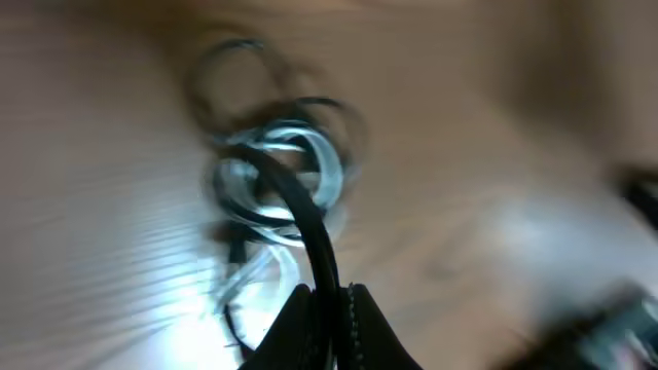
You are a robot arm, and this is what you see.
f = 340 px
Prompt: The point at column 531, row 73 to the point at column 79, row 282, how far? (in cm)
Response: around 41 centimetres

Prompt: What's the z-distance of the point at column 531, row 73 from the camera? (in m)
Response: around 0.33 metres

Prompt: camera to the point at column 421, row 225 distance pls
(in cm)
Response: around 30 centimetres

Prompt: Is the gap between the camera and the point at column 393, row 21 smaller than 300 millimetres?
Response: yes

